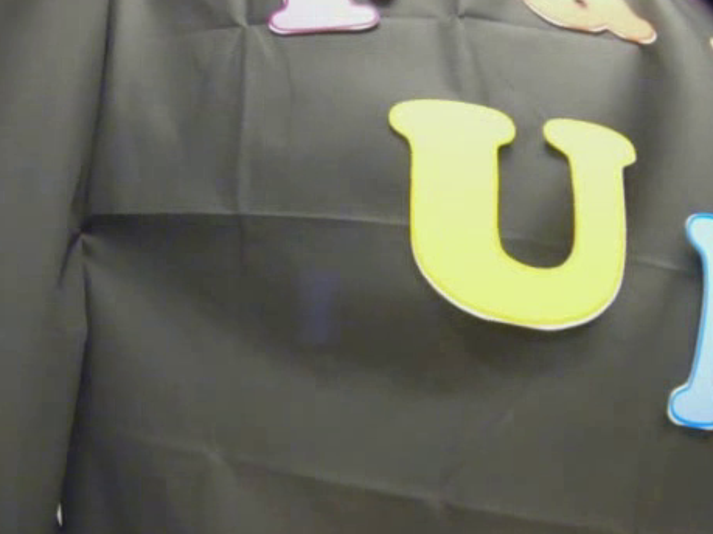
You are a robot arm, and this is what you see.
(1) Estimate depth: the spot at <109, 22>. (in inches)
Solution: Around 31.9 in
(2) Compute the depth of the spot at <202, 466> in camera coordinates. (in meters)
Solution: Around 0.674 m
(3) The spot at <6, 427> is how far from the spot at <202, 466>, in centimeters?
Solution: Around 32.1 cm
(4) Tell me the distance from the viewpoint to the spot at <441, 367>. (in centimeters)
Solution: Around 65.2 cm
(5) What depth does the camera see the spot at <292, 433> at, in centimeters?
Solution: Around 66.4 cm
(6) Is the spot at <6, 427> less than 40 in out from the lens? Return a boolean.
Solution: True
